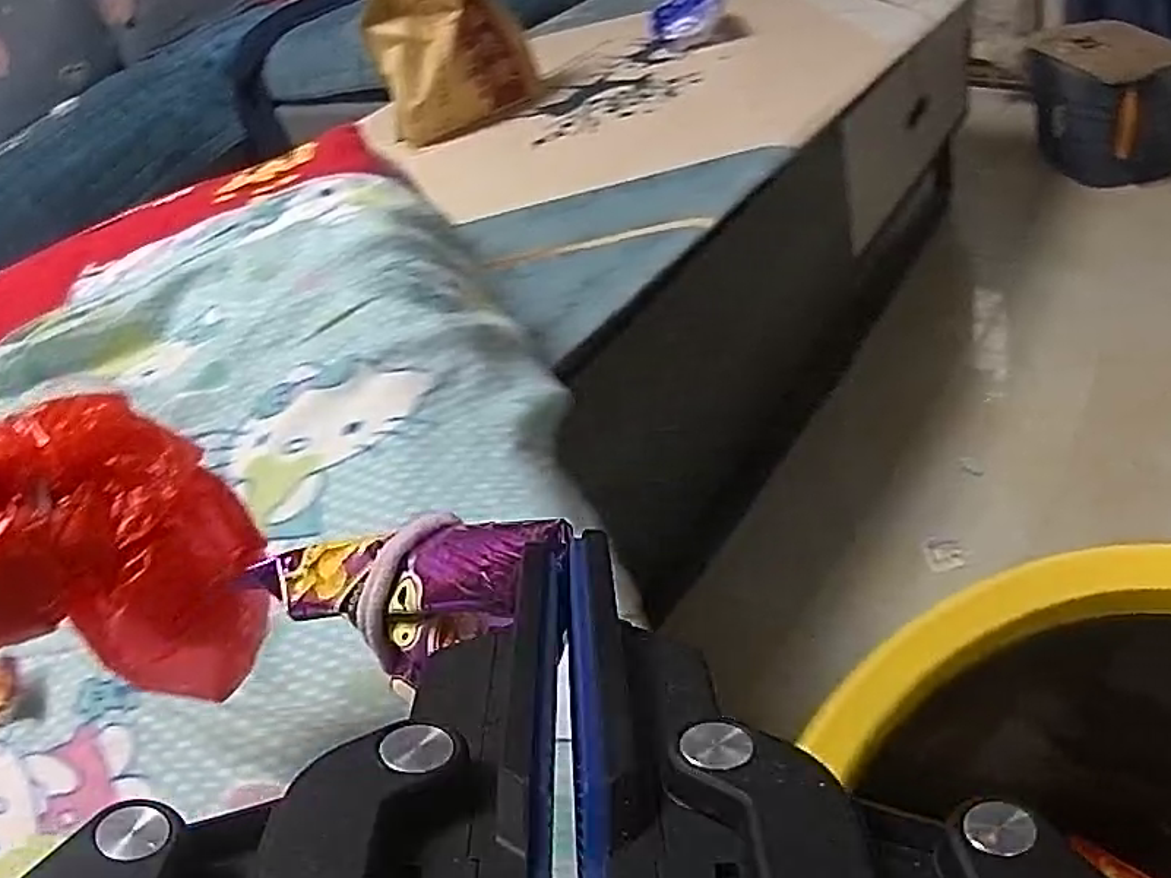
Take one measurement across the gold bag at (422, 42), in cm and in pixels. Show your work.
Real span ≈ 18.0 cm
Opposite edges: (374, 61), (508, 11)
Apparent span = √((508 − 374)² + (61 − 11)²) = 143 px
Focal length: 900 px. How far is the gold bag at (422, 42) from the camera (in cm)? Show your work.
Depth = focal length × real span ÷ apparent span = 900 × 18.0 ÷ 143 = 113.3 cm
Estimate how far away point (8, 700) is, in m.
0.274
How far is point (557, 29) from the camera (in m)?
1.443
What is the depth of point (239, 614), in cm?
19.5
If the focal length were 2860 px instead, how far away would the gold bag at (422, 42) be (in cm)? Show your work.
Depth = focal length × real span ÷ apparent span = 2860 × 18.0 ÷ 143 = 360.0 cm
